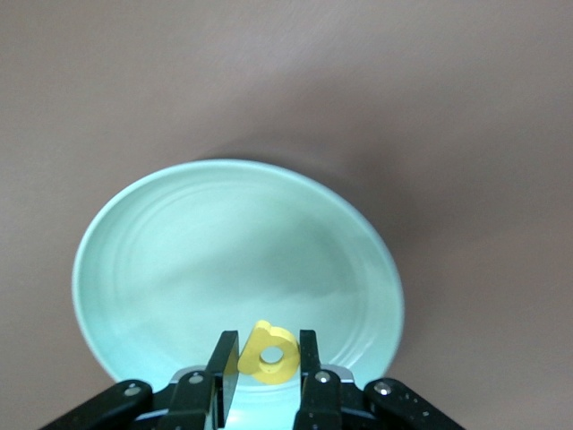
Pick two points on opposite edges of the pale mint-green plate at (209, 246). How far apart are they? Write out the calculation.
Physical size ≈ 18.6 cm
Edge pixels: (72, 276), (395, 272)
Size in pixels = √((395 - 72)² + (276 - 272)²) = 323 px
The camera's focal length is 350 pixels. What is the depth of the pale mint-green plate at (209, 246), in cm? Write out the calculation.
Distance from the camera = focal length · physical size / size in pixels = 350 · 18.6 / 323 = 20.2 cm
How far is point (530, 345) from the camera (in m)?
0.23
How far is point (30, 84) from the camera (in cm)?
19.1
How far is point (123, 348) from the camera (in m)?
0.23
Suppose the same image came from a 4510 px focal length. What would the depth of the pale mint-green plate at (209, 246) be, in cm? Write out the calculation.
Distance from the camera = focal length · physical size / size in pixels = 4510 · 18.6 / 323 = 259.7 cm
